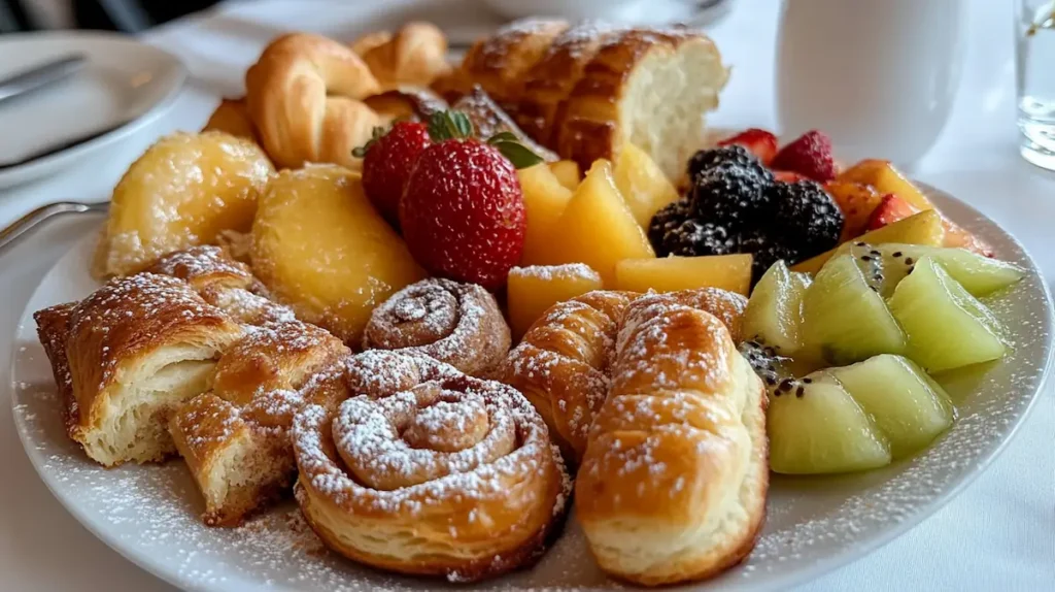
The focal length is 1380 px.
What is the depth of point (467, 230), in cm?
39.7
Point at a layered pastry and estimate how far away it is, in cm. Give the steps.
Location: (674, 451)
Edge pixels: (666, 582), (685, 305)
Size in pixels = √((685 − 666)² + (582 − 305)²) = 278 px
Real size ≈ 6.0 cm
Depth = focal length × real size ÷ size in pixels = 1380 × 6.0 ÷ 278 = 29.8 cm
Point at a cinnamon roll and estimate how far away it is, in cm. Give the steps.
Location: (430, 471)
Edge pixels: (295, 447), (565, 499)
Size in pixels = √((565 − 295)² + (499 − 447)²) = 275 px
Real size ≈ 6.2 cm
Depth = focal length × real size ÷ size in pixels = 1380 × 6.2 ÷ 275 = 31.1 cm
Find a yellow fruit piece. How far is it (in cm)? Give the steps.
Location: (180, 199)
Edge pixels: (94, 263), (259, 146)
Size in pixels = √((259 − 94)² + (263 − 146)²) = 202 px
Real size ≈ 6.3 cm
Depth = focal length × real size ÷ size in pixels = 1380 × 6.3 ÷ 202 = 43.0 cm
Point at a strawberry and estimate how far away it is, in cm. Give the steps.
Location: (467, 202)
Edge pixels: (463, 114), (469, 281)
Size in pixels = √((469 − 463)² + (281 − 114)²) = 167 px
Real size ≈ 4.8 cm
Depth = focal length × real size ÷ size in pixels = 1380 × 4.8 ÷ 167 = 39.7 cm
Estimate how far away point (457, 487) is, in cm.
30.2
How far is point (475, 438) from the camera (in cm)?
31.6
